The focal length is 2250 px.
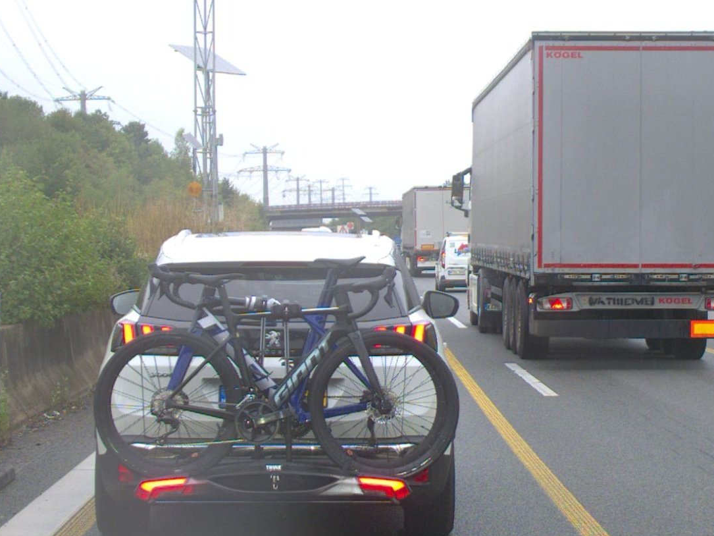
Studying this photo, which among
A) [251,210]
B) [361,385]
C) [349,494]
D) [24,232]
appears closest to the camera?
[349,494]

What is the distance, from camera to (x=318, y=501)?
9.90m

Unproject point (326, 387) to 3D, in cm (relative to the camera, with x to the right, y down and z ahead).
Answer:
(-14, 54, 1036)

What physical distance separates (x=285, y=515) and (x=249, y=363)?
0.76 meters

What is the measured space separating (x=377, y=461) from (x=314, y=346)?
606 millimetres

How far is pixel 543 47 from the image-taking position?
2822 centimetres

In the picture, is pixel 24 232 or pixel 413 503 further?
pixel 24 232

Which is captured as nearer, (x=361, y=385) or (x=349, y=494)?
(x=349, y=494)

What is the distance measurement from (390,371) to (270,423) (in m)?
0.88

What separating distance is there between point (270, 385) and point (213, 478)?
0.52m

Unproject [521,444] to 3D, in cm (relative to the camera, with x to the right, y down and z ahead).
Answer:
(124, 132, 1703)

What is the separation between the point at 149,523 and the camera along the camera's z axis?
997cm

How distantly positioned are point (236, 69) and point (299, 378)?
5089 centimetres

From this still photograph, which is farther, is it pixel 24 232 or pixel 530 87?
pixel 530 87

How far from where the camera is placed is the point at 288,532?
9902 millimetres

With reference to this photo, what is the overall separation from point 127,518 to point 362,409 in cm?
142

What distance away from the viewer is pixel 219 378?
10.5 m

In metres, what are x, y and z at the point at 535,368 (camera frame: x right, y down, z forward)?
(2.11, 1.17, 26.61)

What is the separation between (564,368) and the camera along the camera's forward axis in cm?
2677

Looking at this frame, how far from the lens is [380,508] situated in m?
9.96

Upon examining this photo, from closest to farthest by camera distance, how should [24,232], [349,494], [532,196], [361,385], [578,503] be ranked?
1. [349,494]
2. [361,385]
3. [578,503]
4. [24,232]
5. [532,196]

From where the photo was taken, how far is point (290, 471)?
10042mm

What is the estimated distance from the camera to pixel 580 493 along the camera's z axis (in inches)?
540
